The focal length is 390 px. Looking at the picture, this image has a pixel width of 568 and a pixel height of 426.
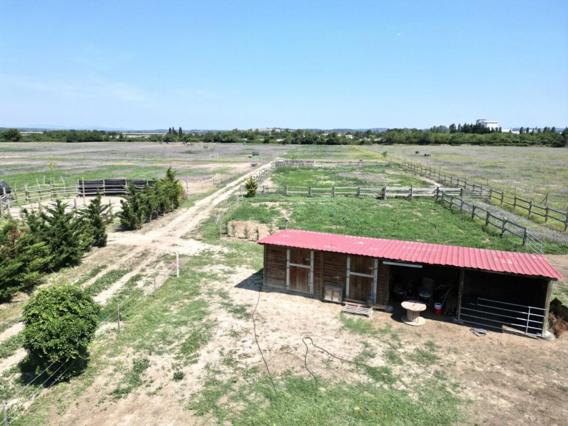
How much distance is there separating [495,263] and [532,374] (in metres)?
4.17

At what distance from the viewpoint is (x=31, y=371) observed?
10.9 meters

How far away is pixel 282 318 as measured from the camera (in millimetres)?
14281

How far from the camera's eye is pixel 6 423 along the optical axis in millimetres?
8578

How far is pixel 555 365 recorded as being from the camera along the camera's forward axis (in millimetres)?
11289

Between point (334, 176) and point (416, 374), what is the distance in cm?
4385

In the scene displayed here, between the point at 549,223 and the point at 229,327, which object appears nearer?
the point at 229,327

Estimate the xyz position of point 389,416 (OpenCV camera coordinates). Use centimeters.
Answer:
(246, 471, 911)

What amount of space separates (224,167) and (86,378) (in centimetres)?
5899

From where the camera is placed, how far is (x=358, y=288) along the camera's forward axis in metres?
15.6

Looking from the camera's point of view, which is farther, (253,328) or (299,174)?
(299,174)

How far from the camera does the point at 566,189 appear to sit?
143ft

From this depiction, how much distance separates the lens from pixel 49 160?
78.3m

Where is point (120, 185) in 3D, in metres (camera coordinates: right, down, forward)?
(-15.48, -2.56, 37.19)

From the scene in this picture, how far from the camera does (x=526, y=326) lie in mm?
13062

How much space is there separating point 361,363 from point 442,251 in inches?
258

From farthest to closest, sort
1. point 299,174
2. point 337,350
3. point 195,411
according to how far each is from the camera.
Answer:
point 299,174, point 337,350, point 195,411

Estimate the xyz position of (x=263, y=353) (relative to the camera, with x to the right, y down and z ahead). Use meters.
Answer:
(-0.60, 4.23, 11.85)

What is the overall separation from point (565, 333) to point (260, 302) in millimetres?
10755

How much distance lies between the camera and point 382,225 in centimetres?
2656

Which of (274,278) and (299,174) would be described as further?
(299,174)

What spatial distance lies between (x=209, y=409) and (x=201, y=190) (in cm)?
3455

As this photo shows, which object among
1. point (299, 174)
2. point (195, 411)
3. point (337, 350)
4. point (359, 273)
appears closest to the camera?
point (195, 411)
